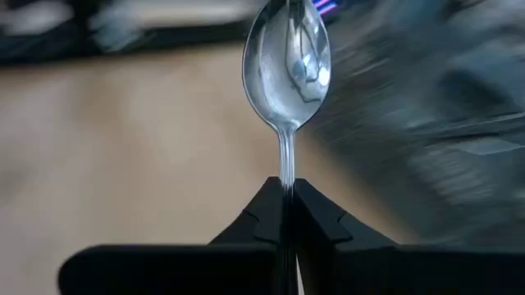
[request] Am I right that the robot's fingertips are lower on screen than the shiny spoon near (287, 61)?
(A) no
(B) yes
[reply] (B)
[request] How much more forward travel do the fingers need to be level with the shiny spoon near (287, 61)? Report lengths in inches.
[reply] 0.6 inches
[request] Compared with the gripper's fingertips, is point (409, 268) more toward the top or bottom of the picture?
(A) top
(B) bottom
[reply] (B)
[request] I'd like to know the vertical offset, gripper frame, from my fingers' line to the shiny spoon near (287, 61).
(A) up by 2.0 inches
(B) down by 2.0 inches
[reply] (A)
